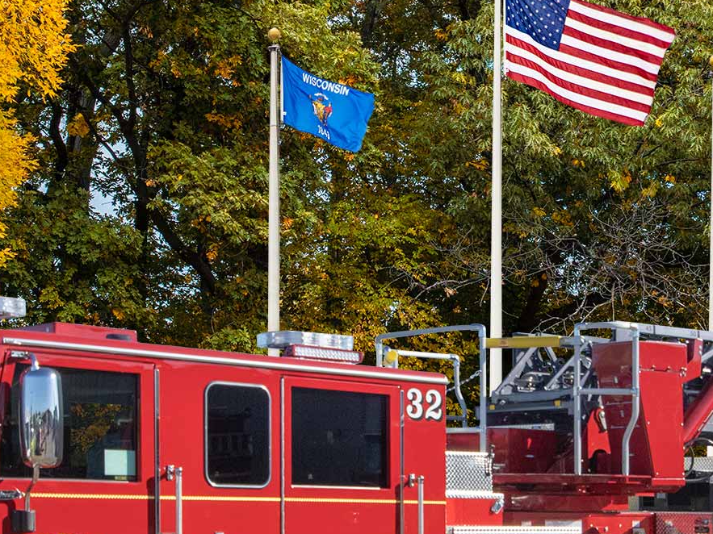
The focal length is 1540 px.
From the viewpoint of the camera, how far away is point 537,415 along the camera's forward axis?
11992 millimetres

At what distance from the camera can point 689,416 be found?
1193 centimetres

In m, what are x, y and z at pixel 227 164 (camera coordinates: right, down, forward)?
(-2.18, -1.74, 26.48)

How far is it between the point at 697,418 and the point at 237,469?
480cm

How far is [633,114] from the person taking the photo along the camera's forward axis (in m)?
19.2

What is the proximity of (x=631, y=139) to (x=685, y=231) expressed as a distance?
2345 mm

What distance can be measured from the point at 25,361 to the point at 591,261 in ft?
65.3

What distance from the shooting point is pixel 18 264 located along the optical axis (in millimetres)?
26214

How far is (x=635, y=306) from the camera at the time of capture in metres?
26.9

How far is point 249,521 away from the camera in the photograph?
8394 mm

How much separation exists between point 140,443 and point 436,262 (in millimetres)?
20724

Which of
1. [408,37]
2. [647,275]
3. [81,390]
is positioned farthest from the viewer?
[408,37]

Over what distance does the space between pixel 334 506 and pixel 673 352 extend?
3931 mm

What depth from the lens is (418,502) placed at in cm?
920

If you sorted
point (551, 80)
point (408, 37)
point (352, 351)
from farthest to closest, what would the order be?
point (408, 37) → point (551, 80) → point (352, 351)

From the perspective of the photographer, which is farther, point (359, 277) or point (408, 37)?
point (408, 37)

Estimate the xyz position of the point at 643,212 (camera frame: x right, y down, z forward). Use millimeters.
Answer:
(4966, -943, 26280)

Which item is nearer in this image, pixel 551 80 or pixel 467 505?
pixel 467 505

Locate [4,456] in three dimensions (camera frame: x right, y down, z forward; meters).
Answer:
(-1.68, 0.91, 7.54)

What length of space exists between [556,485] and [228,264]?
18183 mm

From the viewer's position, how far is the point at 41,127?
3032 centimetres

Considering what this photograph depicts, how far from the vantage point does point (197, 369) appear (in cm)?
835

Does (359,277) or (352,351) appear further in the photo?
(359,277)
